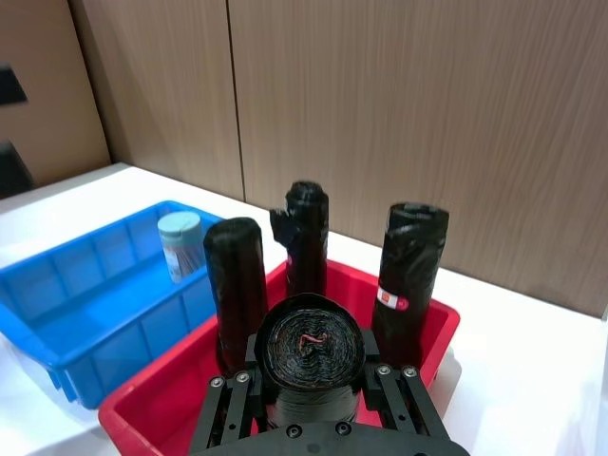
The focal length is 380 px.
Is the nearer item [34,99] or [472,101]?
[472,101]

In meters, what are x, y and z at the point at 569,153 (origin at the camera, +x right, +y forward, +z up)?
(0.265, 0.368, 0.075)

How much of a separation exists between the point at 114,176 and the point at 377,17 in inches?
24.24

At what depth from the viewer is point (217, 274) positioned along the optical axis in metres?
0.26

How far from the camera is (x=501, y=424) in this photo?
31.2 cm

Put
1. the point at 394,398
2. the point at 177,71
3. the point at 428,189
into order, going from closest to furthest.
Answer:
1. the point at 394,398
2. the point at 428,189
3. the point at 177,71

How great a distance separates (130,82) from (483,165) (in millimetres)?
639

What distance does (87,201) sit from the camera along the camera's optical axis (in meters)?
0.68

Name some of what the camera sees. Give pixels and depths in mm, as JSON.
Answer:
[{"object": "black cylinder", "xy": [309, 353], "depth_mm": 141}]

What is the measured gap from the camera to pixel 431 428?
0.12 m

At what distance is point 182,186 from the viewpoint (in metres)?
0.74

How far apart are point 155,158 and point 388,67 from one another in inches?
20.70

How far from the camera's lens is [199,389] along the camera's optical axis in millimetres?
315

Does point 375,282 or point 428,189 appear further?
point 428,189

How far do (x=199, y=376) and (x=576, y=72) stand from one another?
430 mm

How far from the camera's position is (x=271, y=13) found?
49.0 centimetres

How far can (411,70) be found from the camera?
0.42 m

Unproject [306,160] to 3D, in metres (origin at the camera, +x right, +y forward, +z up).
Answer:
(0.006, 0.557, 0.102)
